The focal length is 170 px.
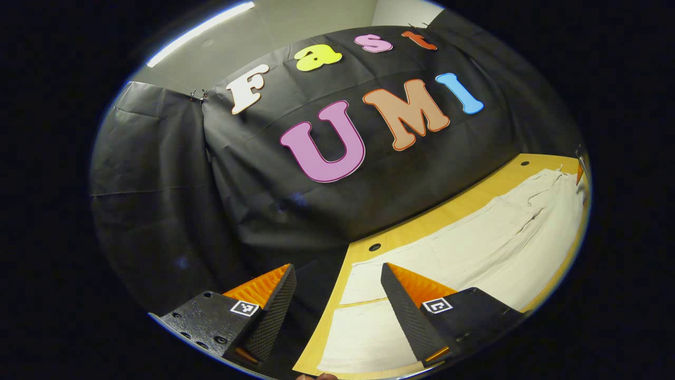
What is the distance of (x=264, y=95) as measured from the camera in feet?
2.247

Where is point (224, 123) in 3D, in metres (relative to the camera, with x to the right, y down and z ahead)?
(-0.636, -0.449, 0.728)

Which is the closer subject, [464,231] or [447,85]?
[464,231]

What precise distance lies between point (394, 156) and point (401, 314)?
25.59 inches

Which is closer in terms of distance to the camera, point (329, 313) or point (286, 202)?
point (329, 313)

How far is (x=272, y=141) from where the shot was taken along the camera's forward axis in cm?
68.4

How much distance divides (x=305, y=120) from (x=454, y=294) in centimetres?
75.1

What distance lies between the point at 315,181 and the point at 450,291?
0.654 metres

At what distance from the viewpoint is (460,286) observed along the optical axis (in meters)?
0.208

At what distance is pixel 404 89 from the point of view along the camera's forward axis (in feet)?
1.893

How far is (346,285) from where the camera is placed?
45.1 centimetres

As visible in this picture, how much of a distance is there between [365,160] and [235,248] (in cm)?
77.6

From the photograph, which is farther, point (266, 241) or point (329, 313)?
point (266, 241)

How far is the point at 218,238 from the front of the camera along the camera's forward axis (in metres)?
0.628

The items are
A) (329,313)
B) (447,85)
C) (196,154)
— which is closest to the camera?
(329,313)

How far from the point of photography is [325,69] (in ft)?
2.029

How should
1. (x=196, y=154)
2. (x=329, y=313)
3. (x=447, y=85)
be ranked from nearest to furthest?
1. (x=329, y=313)
2. (x=447, y=85)
3. (x=196, y=154)

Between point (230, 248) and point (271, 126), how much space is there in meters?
0.685

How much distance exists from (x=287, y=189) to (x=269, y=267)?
19.14 inches

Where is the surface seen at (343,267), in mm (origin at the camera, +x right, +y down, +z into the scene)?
(25, 318, 581)

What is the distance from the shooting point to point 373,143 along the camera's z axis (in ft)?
2.095

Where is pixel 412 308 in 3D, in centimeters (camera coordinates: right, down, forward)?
(4.4, 7.7, 6.9)

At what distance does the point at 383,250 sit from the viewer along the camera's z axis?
1.849 feet
